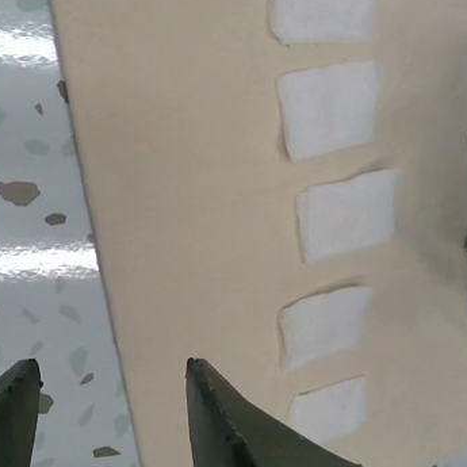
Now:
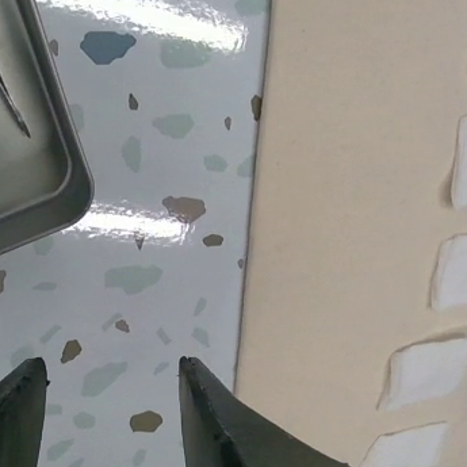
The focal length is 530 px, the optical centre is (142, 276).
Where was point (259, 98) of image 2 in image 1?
[63, 82]
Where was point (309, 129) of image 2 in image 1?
[122, 104]
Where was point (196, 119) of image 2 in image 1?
[7, 109]
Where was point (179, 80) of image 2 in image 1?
out of view
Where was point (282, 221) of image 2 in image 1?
[120, 193]
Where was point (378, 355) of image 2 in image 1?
[264, 313]
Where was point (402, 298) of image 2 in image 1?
[271, 254]
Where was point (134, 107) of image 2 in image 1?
out of view
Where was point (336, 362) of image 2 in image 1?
[220, 324]
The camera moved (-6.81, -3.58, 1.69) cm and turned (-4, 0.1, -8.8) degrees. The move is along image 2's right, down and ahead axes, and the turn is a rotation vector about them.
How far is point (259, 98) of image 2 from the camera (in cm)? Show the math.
In image 1: (63, 82)
Lens distortion: small
With the camera's turn undone = (63, 82) rotated by (4, -0.1, 8.8) degrees = (94, 29)
Parallax in x = 94 - 259 = -165 px
Pixels from centre = 94 - 142 = -48 px
Depth = (focal length · move right - pixels from centre · move ahead) / parallax = (530 · (-6.81) - (-48) · 1.69) / (-165) = (-3609.3 - (-81.12)) / (-165) = -3528.18 / (-165) = 21.4 cm
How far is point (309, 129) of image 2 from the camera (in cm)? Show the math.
In image 1: (122, 104)
Lens distortion: small
With the camera's turn undone = (122, 104) rotated by (4, -0.1, 8.8) degrees = (151, 61)
Parallax in x = 151 - 309 = -158 px
Pixels from centre = 151 - 142 = 9 px
Depth = (focal length · move right - pixels from centre · move ahead) / parallax = (530 · (-6.81) - 9 · 1.69) / (-158) = (-3609.3 - 15.21) / (-158) = -3624.51 / (-158) = 22.9 cm
